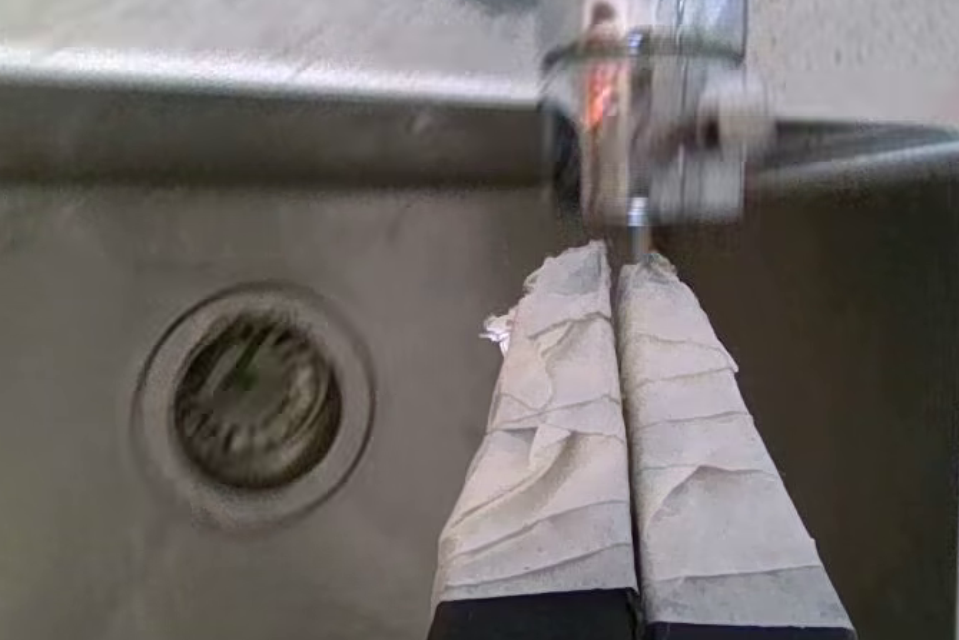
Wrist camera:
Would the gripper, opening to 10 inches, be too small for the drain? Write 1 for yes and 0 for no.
0

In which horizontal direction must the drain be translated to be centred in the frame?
right

